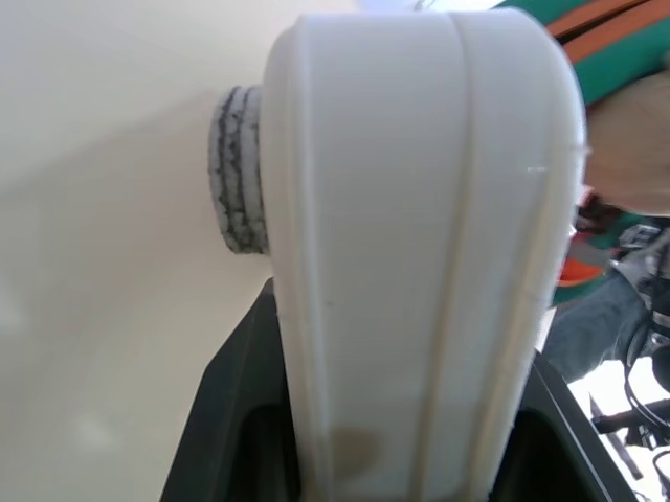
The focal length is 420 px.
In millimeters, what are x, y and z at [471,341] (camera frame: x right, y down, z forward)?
(18, 12, 55)

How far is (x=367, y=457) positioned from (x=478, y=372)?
20 millimetres

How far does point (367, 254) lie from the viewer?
0.180ft

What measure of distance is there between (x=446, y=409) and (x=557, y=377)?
24mm

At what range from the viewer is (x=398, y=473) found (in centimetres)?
5.9

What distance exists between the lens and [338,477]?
0.06 metres

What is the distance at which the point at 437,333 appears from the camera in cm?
5.5

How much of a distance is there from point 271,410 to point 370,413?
0.53 inches

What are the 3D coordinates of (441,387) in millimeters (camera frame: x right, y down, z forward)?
(14, 18, 56)

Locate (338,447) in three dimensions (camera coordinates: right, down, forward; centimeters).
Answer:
(0.0, 2.7, 5.8)

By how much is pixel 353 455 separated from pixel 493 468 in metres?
0.02

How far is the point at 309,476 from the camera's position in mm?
61

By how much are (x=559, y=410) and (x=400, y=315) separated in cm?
2.9

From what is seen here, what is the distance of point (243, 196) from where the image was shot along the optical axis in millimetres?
62

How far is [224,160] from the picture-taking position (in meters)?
0.06

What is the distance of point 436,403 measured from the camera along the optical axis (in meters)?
0.06

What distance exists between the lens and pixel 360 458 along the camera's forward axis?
58 millimetres

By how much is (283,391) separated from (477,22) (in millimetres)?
59
